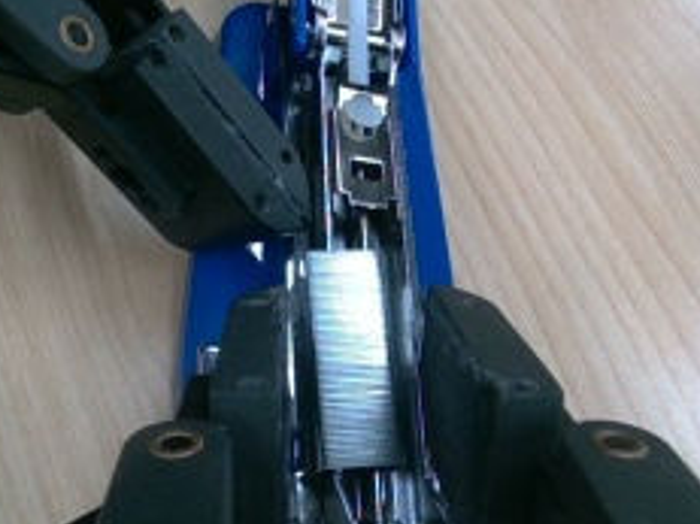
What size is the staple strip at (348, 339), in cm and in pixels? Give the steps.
Physical size ≈ 3.0 cm
Opposite edges: (341, 253), (359, 467)
Apparent size = sqrt((359 - 341)^2 + (467 - 253)^2) = 215 px
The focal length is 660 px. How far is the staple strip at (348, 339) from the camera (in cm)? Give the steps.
Depth = focal length * physical size / apparent size = 660 * 3.0 / 215 = 9.2 cm
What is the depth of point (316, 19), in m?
0.13
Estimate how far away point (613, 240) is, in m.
0.17
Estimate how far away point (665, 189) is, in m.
0.18
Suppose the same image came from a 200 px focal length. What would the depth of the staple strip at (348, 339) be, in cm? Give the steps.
Depth = focal length * physical size / apparent size = 200 * 3.0 / 215 = 2.8 cm
